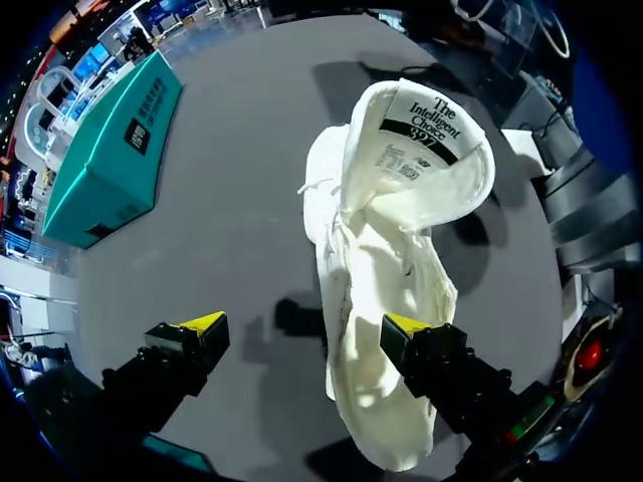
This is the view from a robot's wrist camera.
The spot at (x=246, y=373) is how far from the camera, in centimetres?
19.2
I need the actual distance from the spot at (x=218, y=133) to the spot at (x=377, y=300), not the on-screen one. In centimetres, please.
32.1
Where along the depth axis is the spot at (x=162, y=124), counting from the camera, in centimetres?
28.5
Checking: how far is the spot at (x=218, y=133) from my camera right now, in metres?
0.281
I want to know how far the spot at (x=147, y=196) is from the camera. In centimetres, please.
24.6
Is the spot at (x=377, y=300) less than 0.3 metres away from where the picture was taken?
Yes
